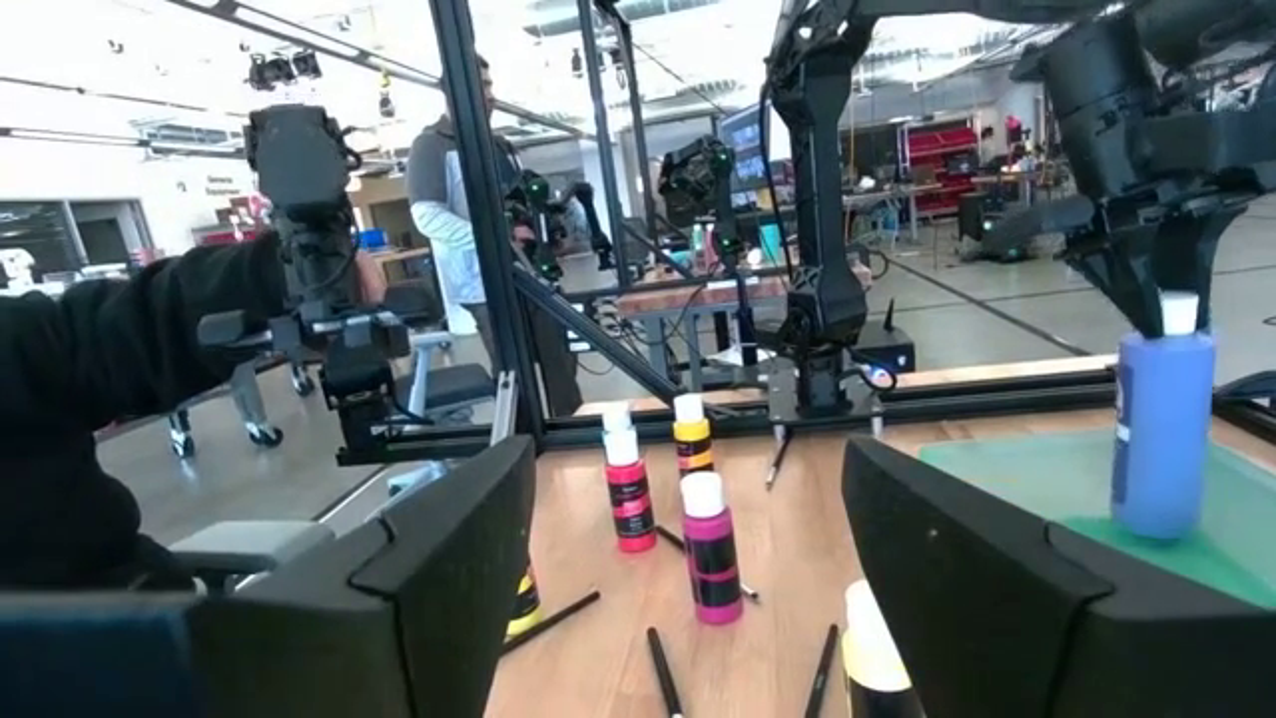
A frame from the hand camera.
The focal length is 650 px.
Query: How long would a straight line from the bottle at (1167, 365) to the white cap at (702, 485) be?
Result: The distance from the bottle at (1167, 365) to the white cap at (702, 485) is 30.2 centimetres.
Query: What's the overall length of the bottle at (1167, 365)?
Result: From one end to the other, the bottle at (1167, 365) is roughly 16.6 centimetres.
